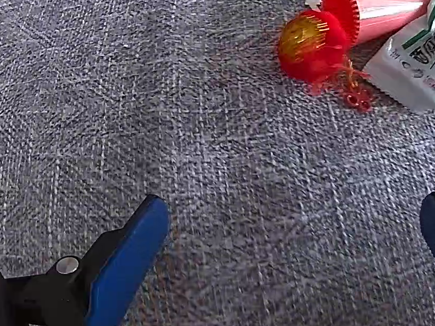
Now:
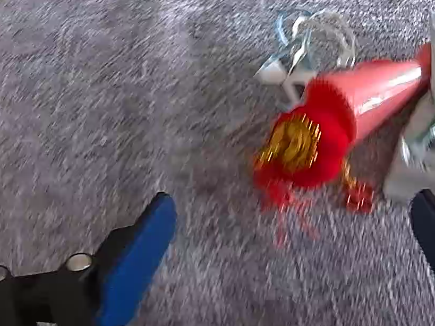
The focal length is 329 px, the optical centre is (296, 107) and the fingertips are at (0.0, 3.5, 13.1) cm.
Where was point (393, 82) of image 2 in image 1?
[395, 3]
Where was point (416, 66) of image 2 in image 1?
out of view
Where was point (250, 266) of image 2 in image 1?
[256, 151]
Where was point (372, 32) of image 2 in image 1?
out of view
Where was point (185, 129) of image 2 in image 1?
[203, 35]
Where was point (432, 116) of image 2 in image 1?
[421, 29]
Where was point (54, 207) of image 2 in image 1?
[73, 102]
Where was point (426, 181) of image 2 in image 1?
[410, 83]
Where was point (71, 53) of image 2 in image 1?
out of view
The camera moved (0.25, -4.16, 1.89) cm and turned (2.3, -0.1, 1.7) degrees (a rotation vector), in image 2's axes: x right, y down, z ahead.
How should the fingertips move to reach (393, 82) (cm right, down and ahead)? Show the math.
Match in image 1: (395, 3)
Lens distortion: too large to triangulate
Depth by eye: about 15.8 cm
Right of the camera: about 4.8 cm
Down from the camera: about -1.3 cm
From the fingertips = (right, down, depth) - fingertips = (4.8, -1.3, 15.8) - (0.0, 3.5, 13.1) = (4.8, -4.8, 2.7) cm
If I closed now, would that point be between the fingertips? no
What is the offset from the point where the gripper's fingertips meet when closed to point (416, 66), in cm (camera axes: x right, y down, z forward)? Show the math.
Match in image 1: out of view, so can't triangulate
Depth by eye: about 17.5 cm
Right of the camera: about 6.8 cm
Down from the camera: about -2.3 cm
From the fingertips = (right, down, depth) - fingertips = (6.8, -2.3, 17.5) - (0.0, 3.5, 13.1) = (6.8, -5.8, 4.4) cm
If I closed now, would that point be between the fingertips? no
